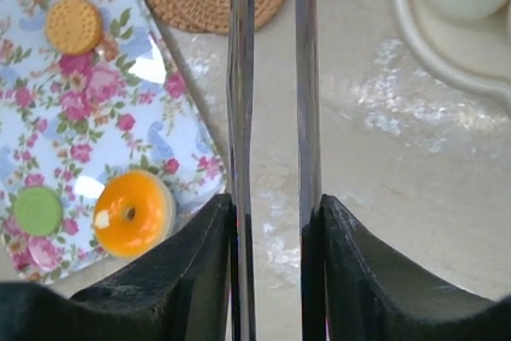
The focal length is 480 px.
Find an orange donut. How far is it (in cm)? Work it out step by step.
Pixel: (134, 217)
Opposite edges: (99, 243), (164, 186)
Span in the image = sqrt((164 - 99)^2 + (243 - 186)^2) = 86 px
Actual span: about 6.8 cm
Distance from the camera = focal length * actual span / span in the image = 480 * 6.8 / 86 = 38.0 cm
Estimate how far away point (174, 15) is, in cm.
38.8
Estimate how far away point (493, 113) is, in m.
0.365
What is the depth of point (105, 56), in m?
0.401
